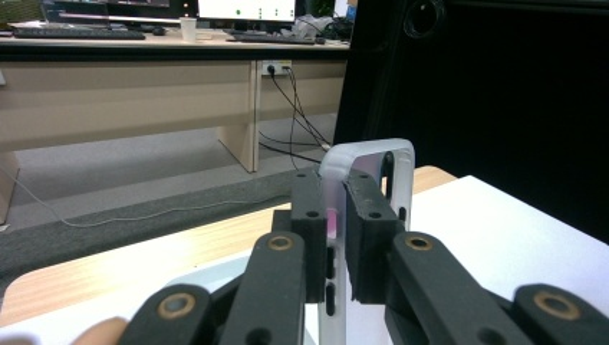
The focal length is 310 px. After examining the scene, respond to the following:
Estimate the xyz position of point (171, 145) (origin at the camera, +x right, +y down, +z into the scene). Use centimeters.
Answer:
(-90.2, -18.3, 210.6)

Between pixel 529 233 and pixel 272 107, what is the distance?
1413 millimetres

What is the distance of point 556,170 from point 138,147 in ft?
7.157

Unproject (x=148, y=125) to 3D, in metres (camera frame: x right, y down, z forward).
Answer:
(-0.729, -0.220, 1.449)

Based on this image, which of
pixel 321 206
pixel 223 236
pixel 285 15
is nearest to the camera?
pixel 321 206

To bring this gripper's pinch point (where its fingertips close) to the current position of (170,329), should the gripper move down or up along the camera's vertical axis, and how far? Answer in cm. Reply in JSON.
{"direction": "down", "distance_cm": 1.8}

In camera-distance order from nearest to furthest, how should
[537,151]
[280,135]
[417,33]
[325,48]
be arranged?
[537,151] → [417,33] → [325,48] → [280,135]

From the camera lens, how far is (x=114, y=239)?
1.333 meters

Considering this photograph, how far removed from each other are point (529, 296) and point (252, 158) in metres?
1.839

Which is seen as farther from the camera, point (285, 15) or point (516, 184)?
point (285, 15)

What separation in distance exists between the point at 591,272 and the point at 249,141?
157.7 cm

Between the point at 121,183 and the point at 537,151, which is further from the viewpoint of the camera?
the point at 121,183

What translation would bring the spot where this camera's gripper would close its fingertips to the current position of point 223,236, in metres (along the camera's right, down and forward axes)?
(-0.134, 0.089, 0.361)

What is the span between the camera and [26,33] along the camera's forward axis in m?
1.080

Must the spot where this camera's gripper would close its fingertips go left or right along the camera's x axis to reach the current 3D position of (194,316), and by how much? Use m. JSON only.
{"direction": "left", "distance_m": 0.029}

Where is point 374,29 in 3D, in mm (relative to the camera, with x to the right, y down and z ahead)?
(298, -619, 1342)

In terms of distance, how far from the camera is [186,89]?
1463mm

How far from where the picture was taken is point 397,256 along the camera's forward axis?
7.0 centimetres

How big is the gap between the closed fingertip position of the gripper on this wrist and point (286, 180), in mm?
1751

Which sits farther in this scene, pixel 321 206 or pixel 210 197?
pixel 210 197

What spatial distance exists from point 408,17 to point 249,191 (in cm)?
113.5

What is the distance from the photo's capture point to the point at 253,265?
2.56 inches

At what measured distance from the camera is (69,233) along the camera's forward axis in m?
1.343

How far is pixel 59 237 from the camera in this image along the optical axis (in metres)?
1.316

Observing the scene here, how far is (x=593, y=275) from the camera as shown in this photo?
1.437ft

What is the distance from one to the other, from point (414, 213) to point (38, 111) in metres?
1.436

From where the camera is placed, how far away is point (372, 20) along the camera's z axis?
52.10 inches
